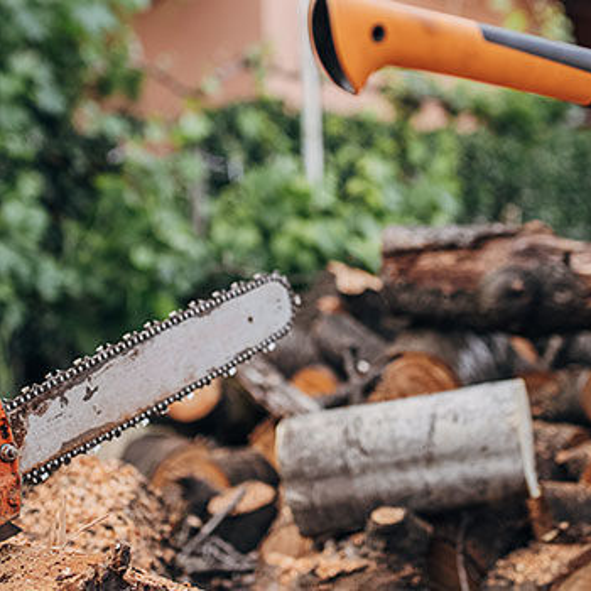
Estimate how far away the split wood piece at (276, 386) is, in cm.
334.8
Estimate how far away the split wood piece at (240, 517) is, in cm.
292.2
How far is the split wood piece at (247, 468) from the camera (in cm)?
320.1
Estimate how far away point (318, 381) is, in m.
3.828
